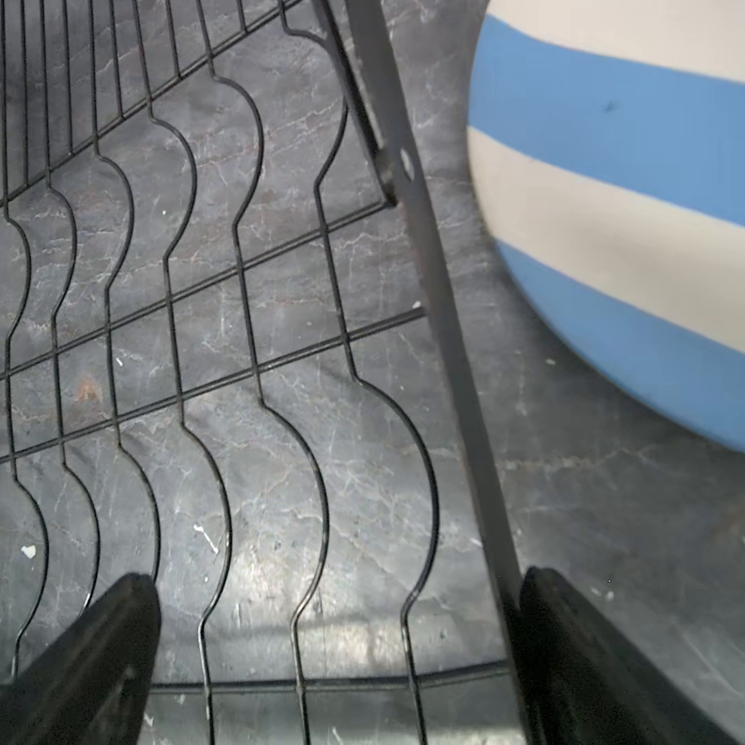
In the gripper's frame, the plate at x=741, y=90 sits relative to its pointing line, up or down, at 87 millimetres up.
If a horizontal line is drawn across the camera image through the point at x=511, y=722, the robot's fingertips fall above it.
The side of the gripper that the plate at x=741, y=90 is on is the right.
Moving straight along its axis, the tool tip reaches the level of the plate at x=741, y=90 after 81 millimetres.
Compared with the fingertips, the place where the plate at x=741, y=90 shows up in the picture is higher.
